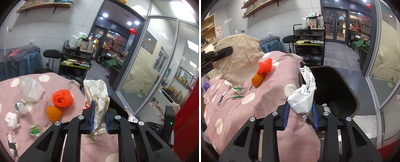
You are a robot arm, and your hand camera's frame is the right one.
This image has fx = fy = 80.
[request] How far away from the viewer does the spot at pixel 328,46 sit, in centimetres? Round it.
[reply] 303 centimetres
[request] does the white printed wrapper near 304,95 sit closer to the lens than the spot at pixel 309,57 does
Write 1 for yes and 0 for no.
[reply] 1
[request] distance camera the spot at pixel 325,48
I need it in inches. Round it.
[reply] 115 inches
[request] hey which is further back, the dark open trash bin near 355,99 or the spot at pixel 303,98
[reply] the dark open trash bin near 355,99
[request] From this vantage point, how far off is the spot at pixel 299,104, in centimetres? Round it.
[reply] 10 centimetres
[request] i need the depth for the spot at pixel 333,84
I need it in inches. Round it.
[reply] 16 inches
